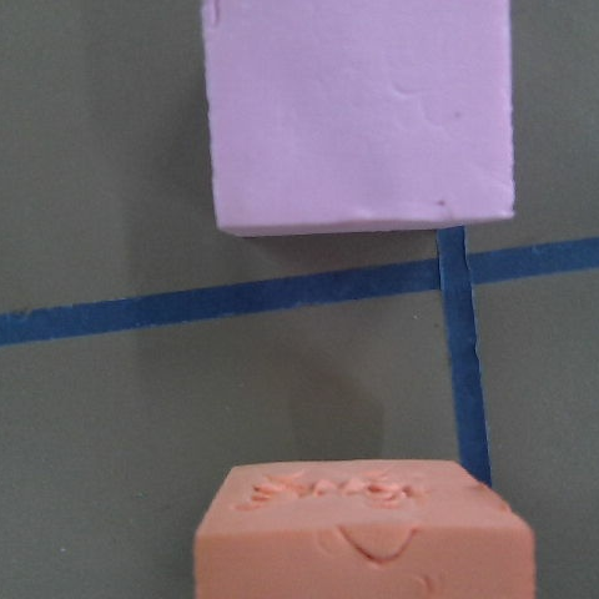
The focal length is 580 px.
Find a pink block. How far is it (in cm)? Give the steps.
Pixel: (360, 112)
Edge pixels: (209, 118), (512, 111)
Span in the image = sqrt((512 - 209)^2 + (118 - 111)^2) = 303 px
Actual span ≈ 6.2 cm
Depth = focal length * actual span / span in the image = 580 * 6.2 / 303 = 11.9 cm
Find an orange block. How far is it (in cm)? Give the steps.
Pixel: (362, 535)
Edge pixels: (197, 529), (530, 529)
Span in the image = 530 - 197 = 333 px
Actual span ≈ 6.3 cm
Depth = focal length * actual span / span in the image = 580 * 6.3 / 333 = 11.0 cm
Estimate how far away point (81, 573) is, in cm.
18.3
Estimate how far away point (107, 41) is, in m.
0.170
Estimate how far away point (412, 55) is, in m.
0.117
